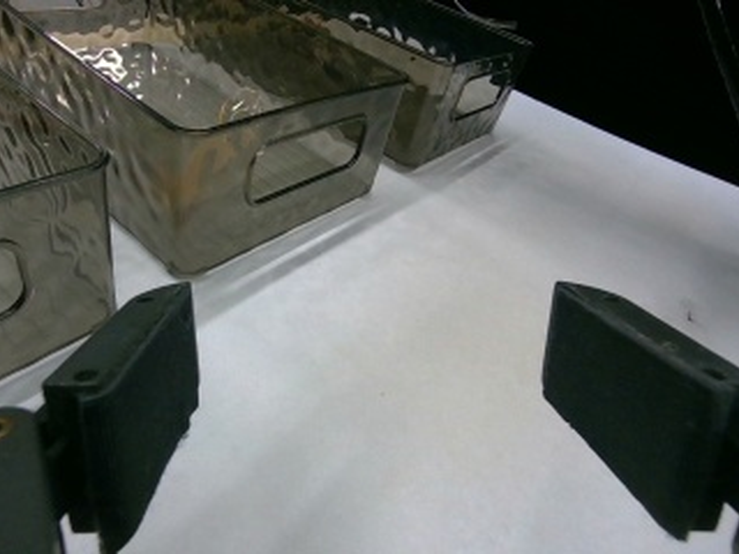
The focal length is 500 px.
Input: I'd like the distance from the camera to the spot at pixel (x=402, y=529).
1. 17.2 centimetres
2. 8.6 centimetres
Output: 1
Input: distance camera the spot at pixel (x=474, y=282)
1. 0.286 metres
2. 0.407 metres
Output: 1
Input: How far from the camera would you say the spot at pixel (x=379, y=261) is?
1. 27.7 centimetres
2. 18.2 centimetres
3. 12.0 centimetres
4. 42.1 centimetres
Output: 1
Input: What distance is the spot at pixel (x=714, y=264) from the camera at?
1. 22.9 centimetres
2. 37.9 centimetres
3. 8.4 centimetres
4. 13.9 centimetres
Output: 2
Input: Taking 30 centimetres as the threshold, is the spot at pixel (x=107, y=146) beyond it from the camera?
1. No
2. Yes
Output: 1
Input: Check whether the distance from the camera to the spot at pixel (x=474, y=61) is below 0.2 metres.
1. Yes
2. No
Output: 2
